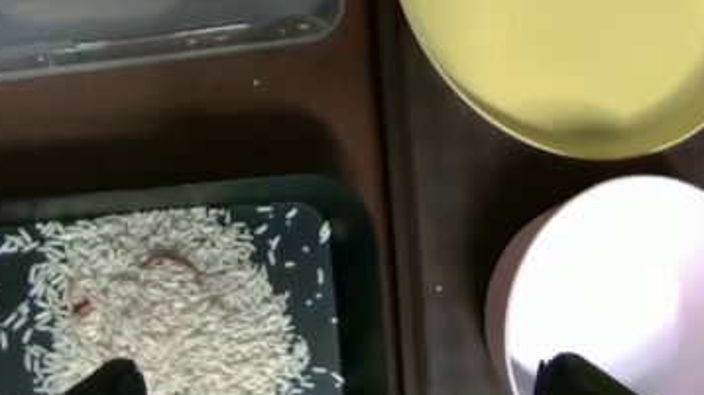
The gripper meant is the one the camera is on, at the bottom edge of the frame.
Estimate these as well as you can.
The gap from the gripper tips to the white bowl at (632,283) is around 9 inches.
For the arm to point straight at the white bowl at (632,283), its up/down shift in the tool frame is 4 inches down.
